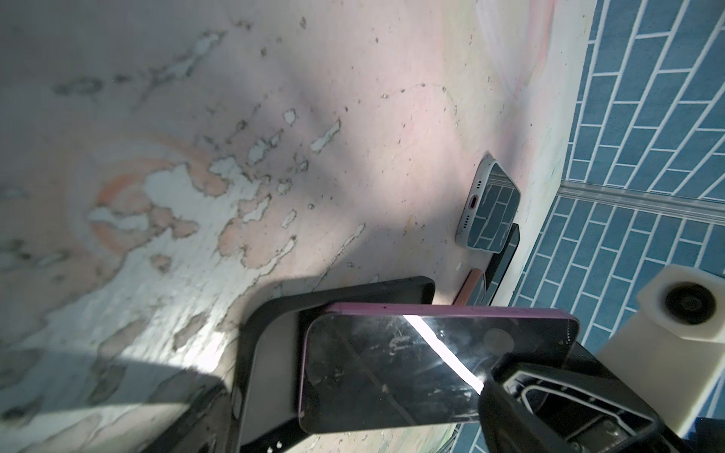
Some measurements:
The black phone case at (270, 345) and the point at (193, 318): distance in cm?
3.5 cm.

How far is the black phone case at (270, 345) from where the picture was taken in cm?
10.5 cm.

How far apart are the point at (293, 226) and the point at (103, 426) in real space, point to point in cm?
7.5 cm.

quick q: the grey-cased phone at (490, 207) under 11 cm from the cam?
Nope.

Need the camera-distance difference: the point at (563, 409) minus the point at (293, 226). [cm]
4.1 cm.

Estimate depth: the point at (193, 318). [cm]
7.9 cm.

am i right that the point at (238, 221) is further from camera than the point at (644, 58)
Nope.

